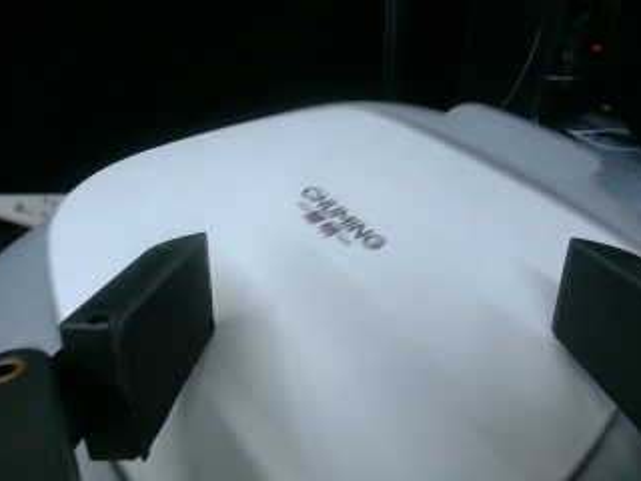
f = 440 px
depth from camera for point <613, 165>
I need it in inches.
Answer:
65.0 inches.
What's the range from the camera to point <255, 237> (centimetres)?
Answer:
15.0 centimetres.
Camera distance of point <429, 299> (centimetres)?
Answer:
12.6 centimetres.
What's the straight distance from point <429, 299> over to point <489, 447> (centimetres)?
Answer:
4.6 centimetres.
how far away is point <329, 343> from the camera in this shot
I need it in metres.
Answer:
0.119 metres.
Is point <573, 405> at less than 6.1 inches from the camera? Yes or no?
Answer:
Yes.
